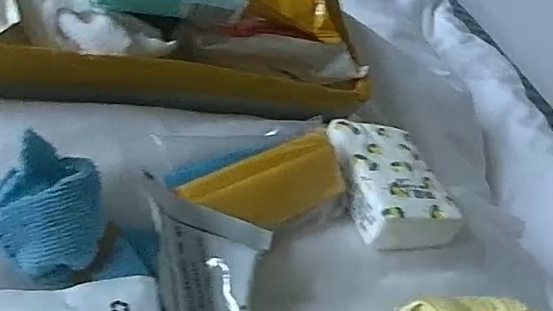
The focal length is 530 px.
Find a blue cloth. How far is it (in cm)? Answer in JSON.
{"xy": [46, 213], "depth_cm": 15.5}
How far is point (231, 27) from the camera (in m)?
0.27
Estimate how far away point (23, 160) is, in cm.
15.3
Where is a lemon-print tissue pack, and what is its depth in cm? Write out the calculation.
Pixel: (395, 185)
Opposite edges: (339, 120), (428, 248)
Apparent size = sqrt((428 - 339)^2 + (248 - 120)^2) = 156 px
Physical size: about 8.2 cm
Depth = focal length * physical size / apparent size = 530 * 8.2 / 156 = 27.9 cm
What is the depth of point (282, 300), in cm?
21.3
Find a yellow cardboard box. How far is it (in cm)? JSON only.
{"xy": [98, 76], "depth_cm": 21.6}
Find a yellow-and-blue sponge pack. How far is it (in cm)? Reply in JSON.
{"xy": [270, 175], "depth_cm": 23.1}
